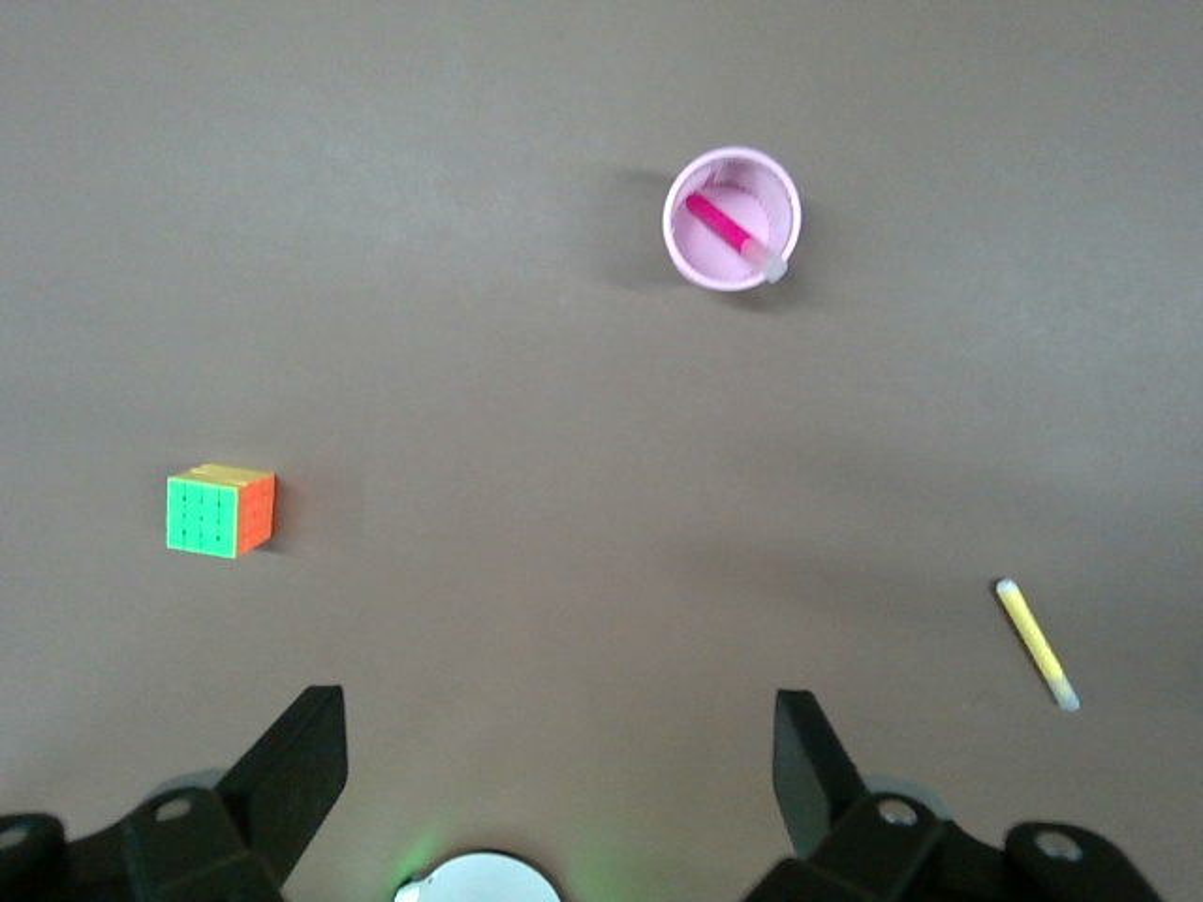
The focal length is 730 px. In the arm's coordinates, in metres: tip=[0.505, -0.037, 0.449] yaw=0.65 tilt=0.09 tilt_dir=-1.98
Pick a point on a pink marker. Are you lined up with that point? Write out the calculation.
Pink marker: pixel (717, 220)
Spot straight below the gripper: (635, 463)
Error right in the image ≈ 0.064 m
Error up in the image ≈ 0.183 m
Image right, in the arm's axes = (cos(yaw), sin(yaw)) = (cos(0.65), sin(0.65)) = (0.796, 0.605)
Image up, in the arm's axes = (-sin(yaw), cos(yaw)) = (-0.605, 0.796)
Move = error right · image right + error up · image up = 0.064 · (0.796, 0.605) + 0.183 · (-0.605, 0.796) = (-0.060, 0.184) m
New position = tip + move = (0.505, -0.037) + (-0.060, 0.184) = (0.445, 0.147) m
Length of the move = √((-0.060)² + 0.184²) = 0.194 m
Lined up (within 0.02 m)? 0.194 ≥ 0.02, so no
